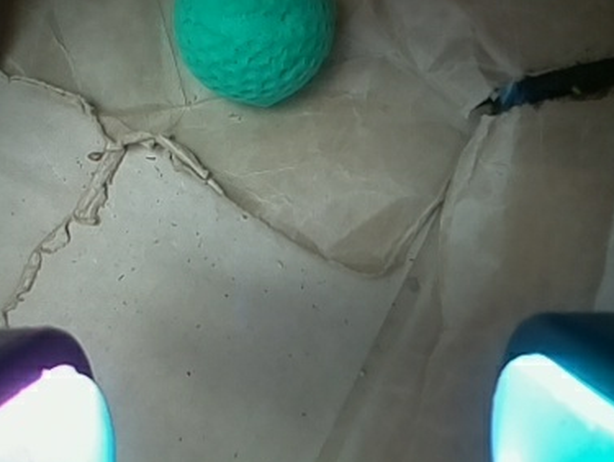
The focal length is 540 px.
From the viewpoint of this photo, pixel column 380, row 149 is 14.6 cm away.
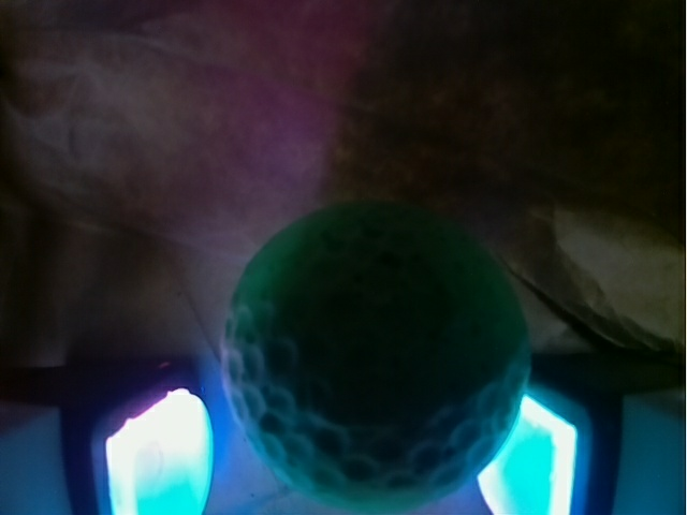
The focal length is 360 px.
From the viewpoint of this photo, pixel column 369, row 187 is 6.8 cm away.
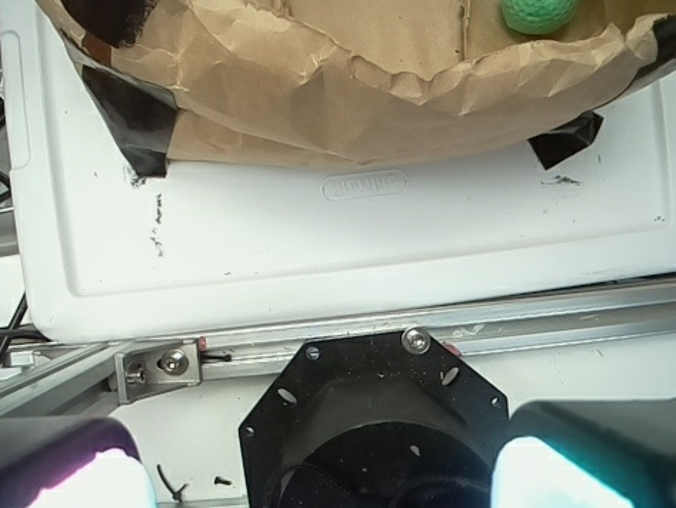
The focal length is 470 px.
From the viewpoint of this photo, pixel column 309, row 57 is 15.2 cm away.
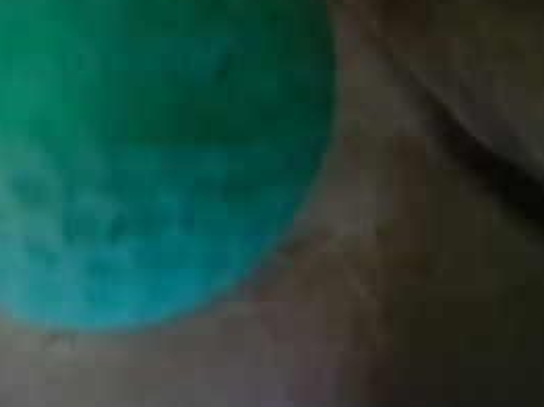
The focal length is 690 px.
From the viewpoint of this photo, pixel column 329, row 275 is 7.6 cm away.
